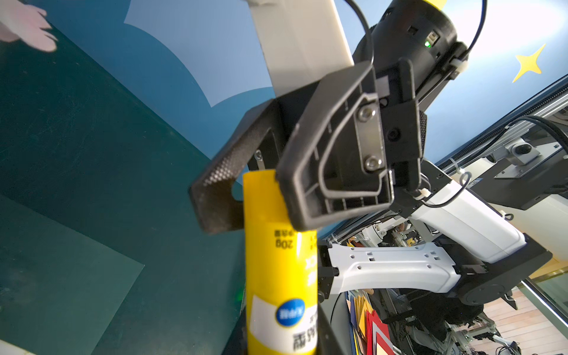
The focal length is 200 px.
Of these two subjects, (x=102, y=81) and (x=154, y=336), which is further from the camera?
(x=102, y=81)

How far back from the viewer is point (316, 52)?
10.5cm

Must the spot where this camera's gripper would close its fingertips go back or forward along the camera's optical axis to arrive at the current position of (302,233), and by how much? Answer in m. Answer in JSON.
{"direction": "back", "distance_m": 0.032}

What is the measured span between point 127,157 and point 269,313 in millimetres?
362

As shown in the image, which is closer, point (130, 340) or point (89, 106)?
point (130, 340)

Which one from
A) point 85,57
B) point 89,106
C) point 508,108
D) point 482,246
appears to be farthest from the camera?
point 508,108

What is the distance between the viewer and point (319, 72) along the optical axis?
108mm

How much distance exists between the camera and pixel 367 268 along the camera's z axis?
0.315 metres

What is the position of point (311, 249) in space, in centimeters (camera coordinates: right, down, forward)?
(1.0, 1.9, 6.7)

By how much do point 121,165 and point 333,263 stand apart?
14.03 inches

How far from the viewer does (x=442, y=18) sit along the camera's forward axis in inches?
5.97

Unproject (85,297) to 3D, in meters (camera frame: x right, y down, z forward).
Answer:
(-0.195, 0.101, 0.197)

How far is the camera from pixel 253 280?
6.5 centimetres

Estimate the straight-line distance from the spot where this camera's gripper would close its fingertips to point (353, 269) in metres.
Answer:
0.252

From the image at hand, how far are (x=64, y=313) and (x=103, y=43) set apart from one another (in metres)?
0.426

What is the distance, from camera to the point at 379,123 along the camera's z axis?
8.9 centimetres

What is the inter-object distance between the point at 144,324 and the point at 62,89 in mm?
340

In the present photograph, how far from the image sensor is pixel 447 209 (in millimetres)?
252

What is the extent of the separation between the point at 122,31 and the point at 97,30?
0.130 ft

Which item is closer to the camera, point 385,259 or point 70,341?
point 70,341

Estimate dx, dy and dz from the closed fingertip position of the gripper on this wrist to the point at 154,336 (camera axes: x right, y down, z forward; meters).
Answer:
(-0.142, 0.104, 0.127)

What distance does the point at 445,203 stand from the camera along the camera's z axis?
9.46 inches

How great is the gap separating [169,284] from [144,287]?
0.099 ft

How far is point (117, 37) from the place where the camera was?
37.2cm

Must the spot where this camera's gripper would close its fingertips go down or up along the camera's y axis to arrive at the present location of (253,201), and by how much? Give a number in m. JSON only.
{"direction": "up", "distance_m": 0.047}

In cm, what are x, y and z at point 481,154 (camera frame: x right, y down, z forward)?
(53.4, -8.7, 52.9)

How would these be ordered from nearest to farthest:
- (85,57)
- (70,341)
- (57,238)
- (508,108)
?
(70,341) < (57,238) < (85,57) < (508,108)
